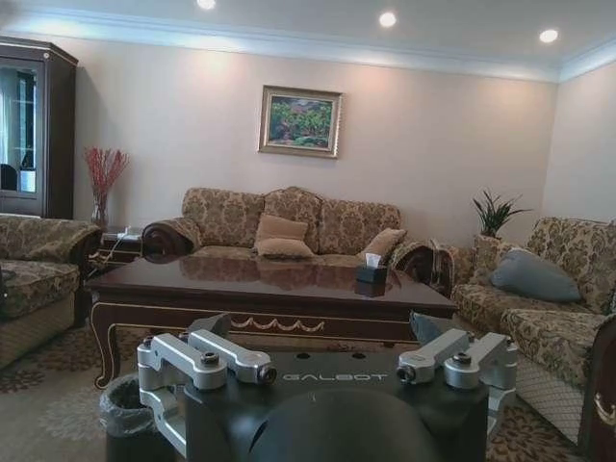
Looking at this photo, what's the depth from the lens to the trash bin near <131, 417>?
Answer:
113.5 centimetres.
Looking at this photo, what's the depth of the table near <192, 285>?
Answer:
175.2 centimetres.
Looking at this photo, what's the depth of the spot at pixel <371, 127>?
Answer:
381.6 centimetres.
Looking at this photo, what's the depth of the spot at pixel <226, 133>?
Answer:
376.5 centimetres.
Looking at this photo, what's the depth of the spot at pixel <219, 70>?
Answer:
370.6 centimetres.
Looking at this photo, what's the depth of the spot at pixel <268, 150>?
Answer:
379.2 centimetres.
